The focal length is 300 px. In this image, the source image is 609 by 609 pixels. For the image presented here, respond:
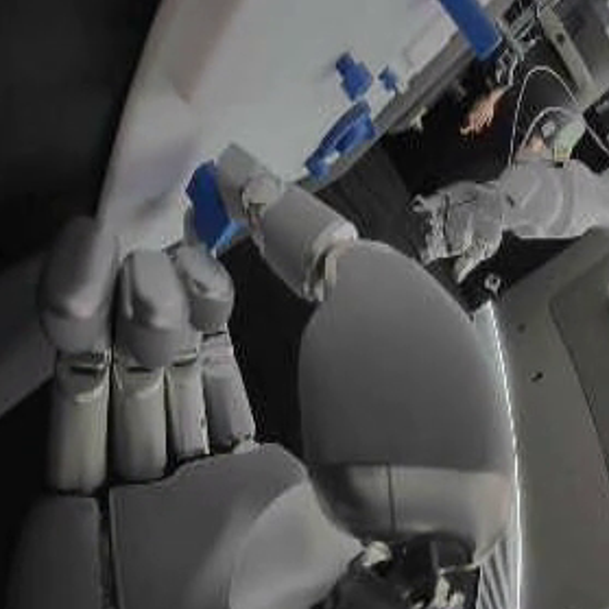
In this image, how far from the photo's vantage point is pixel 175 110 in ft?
0.249

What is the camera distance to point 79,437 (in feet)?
0.207

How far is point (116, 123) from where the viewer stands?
6.7cm

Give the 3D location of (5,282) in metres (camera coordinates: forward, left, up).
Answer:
(0.071, 0.108, 0.004)

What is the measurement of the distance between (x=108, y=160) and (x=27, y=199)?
0.094 ft

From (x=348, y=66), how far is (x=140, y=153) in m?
0.090

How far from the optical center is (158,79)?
0.060 metres

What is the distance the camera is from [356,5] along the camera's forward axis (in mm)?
79

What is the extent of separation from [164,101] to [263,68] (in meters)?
0.030

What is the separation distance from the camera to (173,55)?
0.174ft

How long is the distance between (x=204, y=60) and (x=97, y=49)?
0.025m

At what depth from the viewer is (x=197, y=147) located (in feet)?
0.347

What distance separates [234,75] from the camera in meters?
0.065

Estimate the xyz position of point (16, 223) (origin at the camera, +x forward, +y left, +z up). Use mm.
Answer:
(58, 85, 18)

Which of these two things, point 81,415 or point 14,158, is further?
point 81,415

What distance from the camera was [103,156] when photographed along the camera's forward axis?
0.073m

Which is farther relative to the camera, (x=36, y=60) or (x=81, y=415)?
(x=81, y=415)

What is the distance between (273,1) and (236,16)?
11mm

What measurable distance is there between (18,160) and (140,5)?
0.140 feet

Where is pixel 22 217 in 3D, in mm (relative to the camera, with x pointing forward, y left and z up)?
(59, 83, 20)
